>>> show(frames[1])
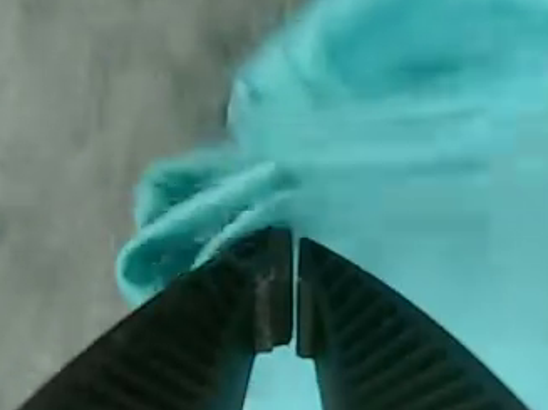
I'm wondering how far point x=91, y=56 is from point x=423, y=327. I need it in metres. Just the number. 0.079
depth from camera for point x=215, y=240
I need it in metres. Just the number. 0.146
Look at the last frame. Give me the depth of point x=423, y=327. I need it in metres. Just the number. 0.109
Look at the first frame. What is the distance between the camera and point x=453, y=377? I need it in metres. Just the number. 0.098
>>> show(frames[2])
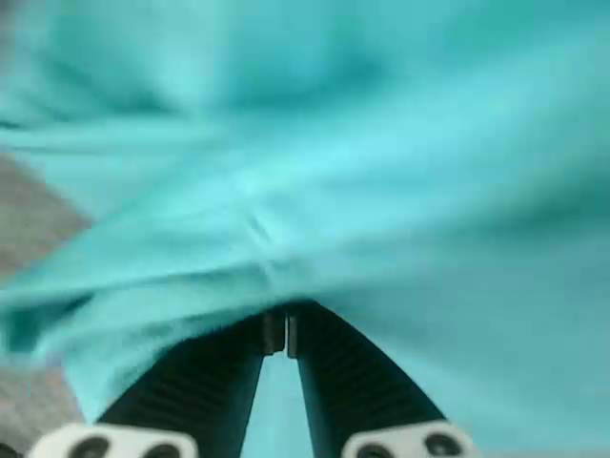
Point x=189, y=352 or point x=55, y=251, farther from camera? point x=55, y=251
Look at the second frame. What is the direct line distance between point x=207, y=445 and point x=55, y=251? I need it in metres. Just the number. 0.086
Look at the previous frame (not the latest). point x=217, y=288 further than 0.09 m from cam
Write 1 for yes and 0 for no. 1
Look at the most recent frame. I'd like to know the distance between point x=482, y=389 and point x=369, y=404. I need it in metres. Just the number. 0.089
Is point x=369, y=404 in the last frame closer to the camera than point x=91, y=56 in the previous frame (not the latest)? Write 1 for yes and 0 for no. 1
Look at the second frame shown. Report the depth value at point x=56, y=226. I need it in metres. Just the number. 0.128
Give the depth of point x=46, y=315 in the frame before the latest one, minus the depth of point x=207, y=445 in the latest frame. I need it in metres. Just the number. 0.102
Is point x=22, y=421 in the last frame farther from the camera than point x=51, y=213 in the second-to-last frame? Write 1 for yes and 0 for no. 1
